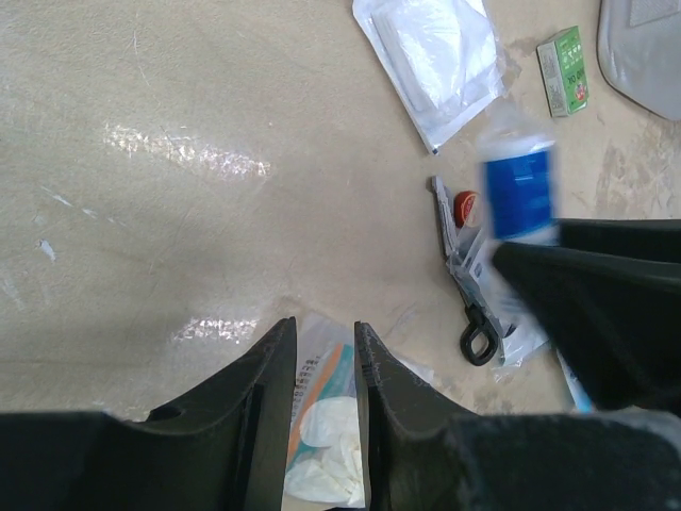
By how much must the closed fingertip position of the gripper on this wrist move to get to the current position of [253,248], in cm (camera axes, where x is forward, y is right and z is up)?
(5.5, -3.8, 2.9)

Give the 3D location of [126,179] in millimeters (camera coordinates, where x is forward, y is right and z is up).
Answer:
(168, -91, 33)

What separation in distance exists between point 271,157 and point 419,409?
15.9 centimetres

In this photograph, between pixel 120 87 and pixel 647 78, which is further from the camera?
pixel 647 78

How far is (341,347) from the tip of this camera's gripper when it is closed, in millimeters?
84

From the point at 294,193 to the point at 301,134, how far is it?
30 mm

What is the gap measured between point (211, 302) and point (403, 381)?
0.424 ft

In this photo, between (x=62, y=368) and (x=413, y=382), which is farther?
(x=62, y=368)

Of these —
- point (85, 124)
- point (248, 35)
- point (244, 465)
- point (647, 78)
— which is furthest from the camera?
point (647, 78)

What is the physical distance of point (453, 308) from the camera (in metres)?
0.293

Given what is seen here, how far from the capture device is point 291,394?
0.412ft

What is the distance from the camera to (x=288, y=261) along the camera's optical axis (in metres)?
0.215

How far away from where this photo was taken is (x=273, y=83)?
0.200 m

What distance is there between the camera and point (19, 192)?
149 millimetres

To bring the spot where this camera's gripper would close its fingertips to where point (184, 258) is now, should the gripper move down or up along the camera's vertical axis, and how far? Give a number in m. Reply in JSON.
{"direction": "up", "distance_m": 0.025}

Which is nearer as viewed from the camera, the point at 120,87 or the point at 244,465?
the point at 244,465

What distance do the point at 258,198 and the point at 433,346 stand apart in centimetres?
16.0

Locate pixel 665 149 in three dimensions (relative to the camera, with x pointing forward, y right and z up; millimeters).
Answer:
(477, 371, 127)

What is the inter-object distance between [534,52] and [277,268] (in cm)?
26.3

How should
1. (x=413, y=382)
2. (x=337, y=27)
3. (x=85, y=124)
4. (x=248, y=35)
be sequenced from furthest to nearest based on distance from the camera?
(x=337, y=27)
(x=248, y=35)
(x=85, y=124)
(x=413, y=382)

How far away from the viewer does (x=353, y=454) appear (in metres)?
0.242

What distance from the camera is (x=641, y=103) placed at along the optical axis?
40.9 centimetres

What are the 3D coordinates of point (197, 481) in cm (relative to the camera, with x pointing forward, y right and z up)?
(5.3, -1.9, -2.9)

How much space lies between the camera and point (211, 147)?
0.612 feet

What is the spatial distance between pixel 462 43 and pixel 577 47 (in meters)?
0.138

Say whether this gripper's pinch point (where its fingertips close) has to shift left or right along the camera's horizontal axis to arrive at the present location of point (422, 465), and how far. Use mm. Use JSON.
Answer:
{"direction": "right", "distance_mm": 16}

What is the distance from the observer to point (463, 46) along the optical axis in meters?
0.244
